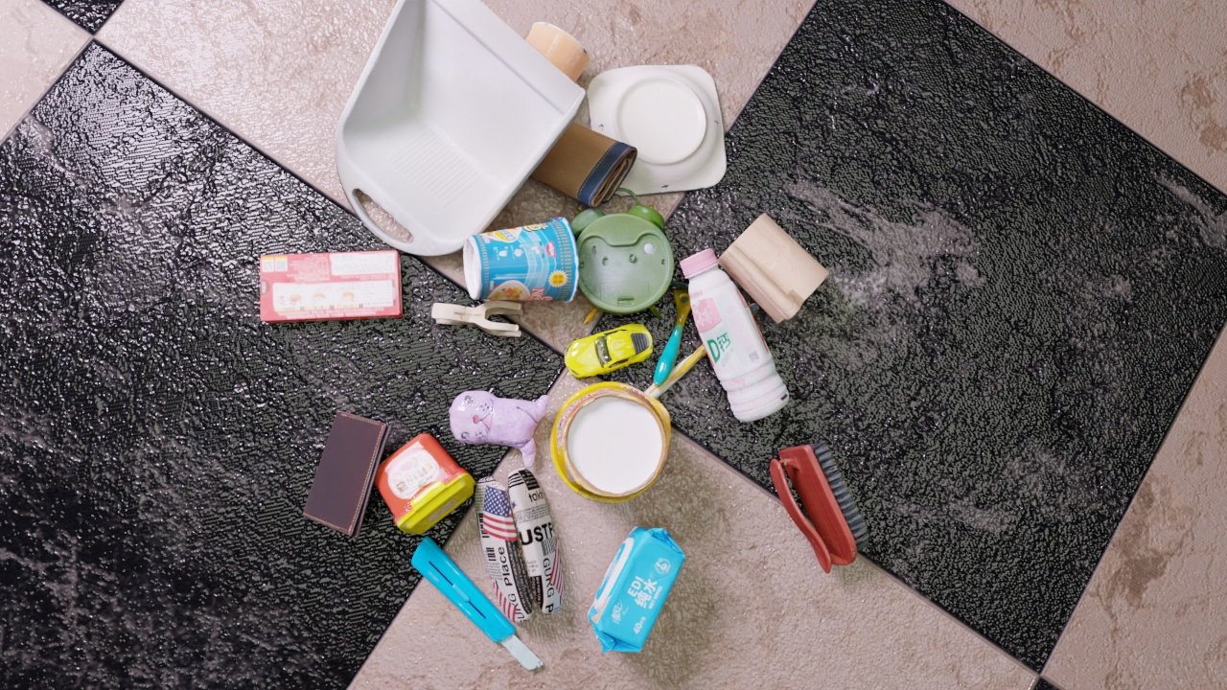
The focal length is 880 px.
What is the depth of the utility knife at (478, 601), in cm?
96.8
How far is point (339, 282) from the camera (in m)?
0.982
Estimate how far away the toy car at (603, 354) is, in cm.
101.6
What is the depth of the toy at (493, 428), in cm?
98.7
